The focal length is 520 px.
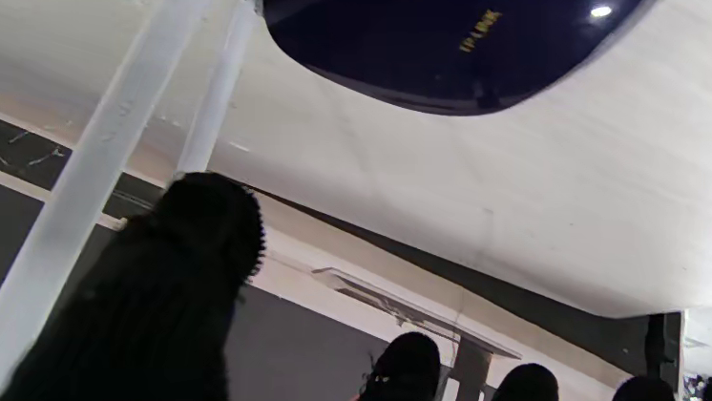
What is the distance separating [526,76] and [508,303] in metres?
0.478

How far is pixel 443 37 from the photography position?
0.746 feet

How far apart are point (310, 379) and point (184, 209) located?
550mm

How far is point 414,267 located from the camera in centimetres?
65.1

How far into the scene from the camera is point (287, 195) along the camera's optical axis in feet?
1.908

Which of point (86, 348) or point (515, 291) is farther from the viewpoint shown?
point (515, 291)

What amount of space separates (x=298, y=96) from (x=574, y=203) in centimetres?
21.3

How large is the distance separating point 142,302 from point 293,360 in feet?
1.816

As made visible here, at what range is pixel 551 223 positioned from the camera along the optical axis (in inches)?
16.44

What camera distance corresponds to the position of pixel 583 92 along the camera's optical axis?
258mm

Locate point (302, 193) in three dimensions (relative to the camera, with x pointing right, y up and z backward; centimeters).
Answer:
(-5.2, 0.7, -55.8)

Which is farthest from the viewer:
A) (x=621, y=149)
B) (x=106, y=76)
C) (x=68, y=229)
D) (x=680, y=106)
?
(x=106, y=76)

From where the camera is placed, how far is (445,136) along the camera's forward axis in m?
0.347

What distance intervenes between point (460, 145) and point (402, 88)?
0.094m

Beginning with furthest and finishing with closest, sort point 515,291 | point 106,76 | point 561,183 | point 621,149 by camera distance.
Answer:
point 515,291 > point 106,76 > point 561,183 > point 621,149

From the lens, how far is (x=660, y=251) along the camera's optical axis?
390mm

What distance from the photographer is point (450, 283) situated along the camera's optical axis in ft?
2.151

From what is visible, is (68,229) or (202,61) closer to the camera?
(68,229)

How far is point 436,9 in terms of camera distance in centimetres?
21.4

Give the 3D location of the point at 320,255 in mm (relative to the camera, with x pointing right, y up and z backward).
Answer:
(-39, -65, -629)

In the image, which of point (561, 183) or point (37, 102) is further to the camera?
point (37, 102)

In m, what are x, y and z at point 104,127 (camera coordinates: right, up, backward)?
(-0.072, 0.021, -0.169)

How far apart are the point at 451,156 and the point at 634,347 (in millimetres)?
509
